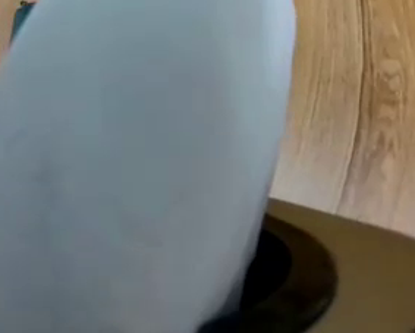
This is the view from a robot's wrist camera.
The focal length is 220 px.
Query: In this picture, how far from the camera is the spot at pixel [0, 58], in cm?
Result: Approximately 14.6 cm.
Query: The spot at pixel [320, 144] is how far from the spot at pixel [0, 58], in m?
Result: It's about 0.311 m.
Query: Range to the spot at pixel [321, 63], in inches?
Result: Maybe 6.2 in.
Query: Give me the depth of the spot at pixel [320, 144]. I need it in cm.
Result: I'd say 16.7 cm.
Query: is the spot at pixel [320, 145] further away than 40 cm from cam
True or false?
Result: false
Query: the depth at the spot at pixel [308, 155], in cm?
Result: Its depth is about 16.8 cm.
